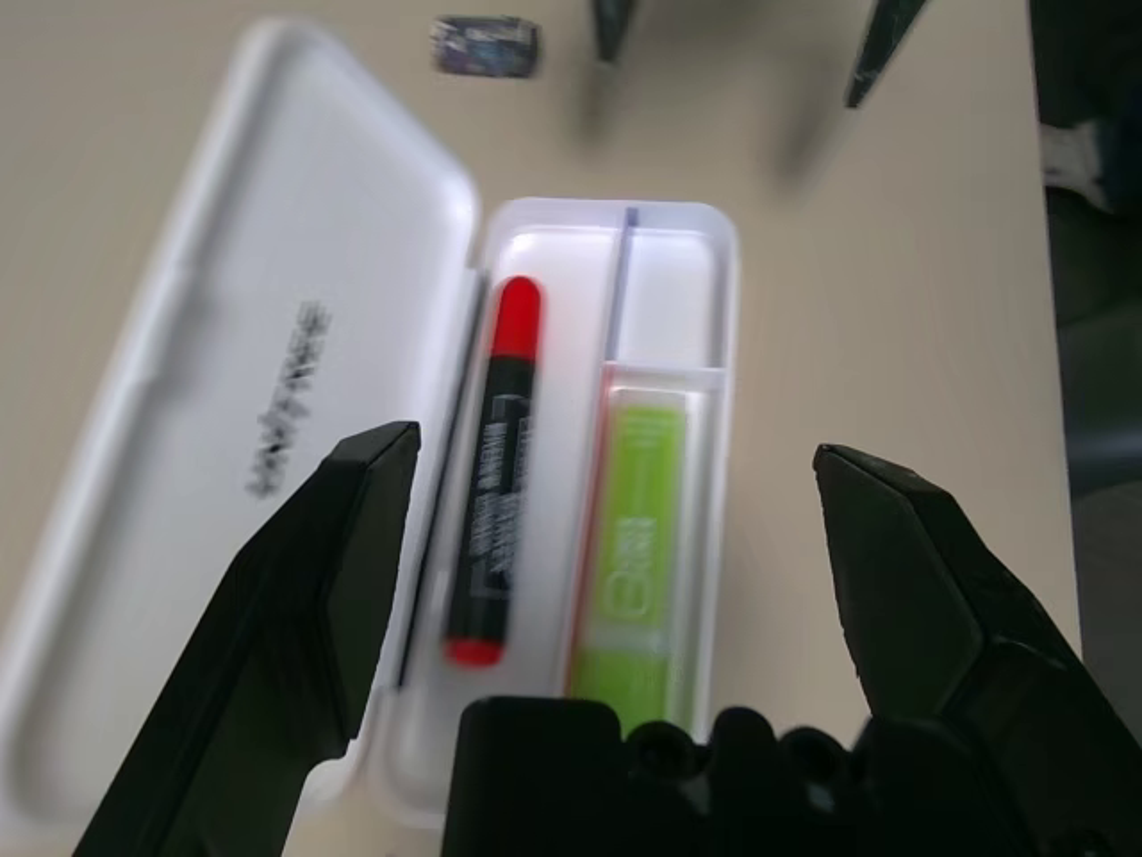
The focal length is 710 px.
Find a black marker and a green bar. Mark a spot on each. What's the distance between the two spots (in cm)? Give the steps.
Black marker: pixel (498, 465), depth ~ 21.4 cm
Green bar: pixel (628, 556), depth ~ 20.2 cm
Difference in the image plane ~ 4.6 cm
Depth difference = 21.4 - 20.2 = 1.2 cm
Total distance = sqrt(difference in the image plane**2 + depth difference**2) = sqrt(4.6**2 + 1.2**2) = 4.8 cm
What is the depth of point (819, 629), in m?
0.198
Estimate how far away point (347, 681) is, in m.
0.084
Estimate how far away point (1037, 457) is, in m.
0.205
